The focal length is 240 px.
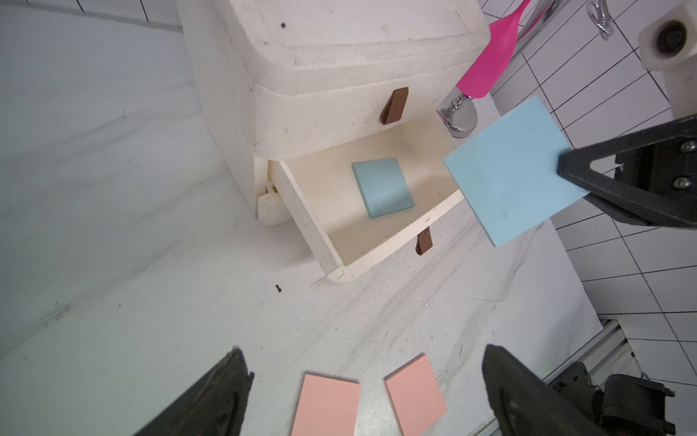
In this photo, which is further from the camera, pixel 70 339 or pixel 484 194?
pixel 70 339

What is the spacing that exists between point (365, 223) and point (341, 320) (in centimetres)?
14.1

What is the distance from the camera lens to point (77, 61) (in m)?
0.33

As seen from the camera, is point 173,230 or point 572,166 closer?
point 572,166

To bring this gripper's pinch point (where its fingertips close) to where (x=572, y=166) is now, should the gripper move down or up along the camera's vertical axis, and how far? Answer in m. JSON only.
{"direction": "up", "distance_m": 0.081}

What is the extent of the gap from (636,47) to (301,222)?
75.4 centimetres

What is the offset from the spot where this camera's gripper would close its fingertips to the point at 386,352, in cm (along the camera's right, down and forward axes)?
(4.0, 13.5, 26.6)

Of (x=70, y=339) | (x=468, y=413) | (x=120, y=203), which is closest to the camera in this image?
(x=70, y=339)

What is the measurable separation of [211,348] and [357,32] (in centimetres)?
33.9

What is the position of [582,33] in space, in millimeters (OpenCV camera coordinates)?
(518, -404, 568)

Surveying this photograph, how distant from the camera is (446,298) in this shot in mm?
433

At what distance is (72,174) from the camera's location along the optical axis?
0.29m

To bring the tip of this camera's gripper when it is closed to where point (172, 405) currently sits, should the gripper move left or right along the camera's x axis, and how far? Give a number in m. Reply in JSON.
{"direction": "left", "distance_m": 0.049}

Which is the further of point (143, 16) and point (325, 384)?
point (143, 16)

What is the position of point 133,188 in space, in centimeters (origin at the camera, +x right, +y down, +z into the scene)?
(-28.5, -3.5, 30.7)

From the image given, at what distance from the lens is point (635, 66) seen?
0.51 metres

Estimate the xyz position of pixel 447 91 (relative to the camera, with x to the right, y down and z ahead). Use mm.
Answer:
(114, -156, 319)

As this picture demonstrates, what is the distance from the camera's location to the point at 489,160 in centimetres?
17.5

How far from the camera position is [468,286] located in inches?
18.08

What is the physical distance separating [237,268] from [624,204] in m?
0.37

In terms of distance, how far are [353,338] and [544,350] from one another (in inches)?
15.85

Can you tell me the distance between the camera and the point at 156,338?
10.58 inches

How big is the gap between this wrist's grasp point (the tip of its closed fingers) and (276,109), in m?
0.16

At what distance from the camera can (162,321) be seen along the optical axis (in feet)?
0.90

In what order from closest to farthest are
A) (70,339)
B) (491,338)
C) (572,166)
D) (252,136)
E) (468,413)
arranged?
(572,166)
(252,136)
(70,339)
(468,413)
(491,338)

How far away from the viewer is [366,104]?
233 millimetres

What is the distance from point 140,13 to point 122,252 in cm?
37.9
